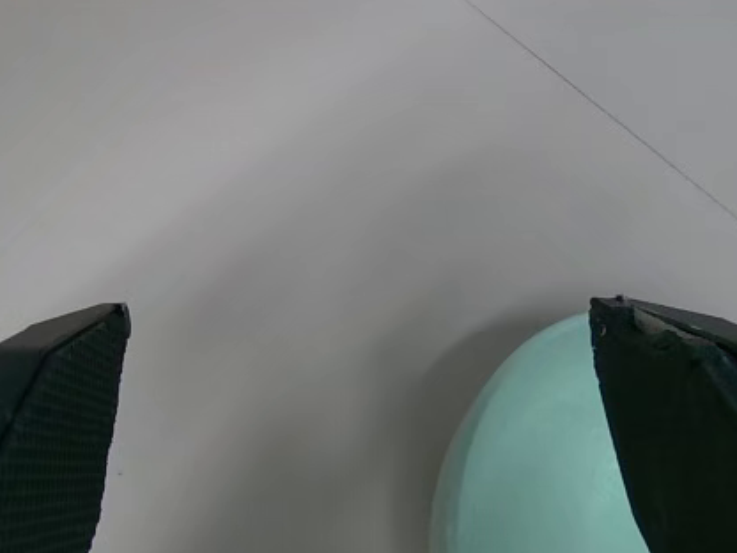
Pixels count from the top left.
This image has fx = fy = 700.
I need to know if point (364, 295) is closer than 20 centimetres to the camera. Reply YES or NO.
NO
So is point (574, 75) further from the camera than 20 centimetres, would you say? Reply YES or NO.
YES
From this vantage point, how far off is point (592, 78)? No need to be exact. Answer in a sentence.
That's 34 centimetres.
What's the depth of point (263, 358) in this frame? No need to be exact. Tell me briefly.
Depth: 22 centimetres.
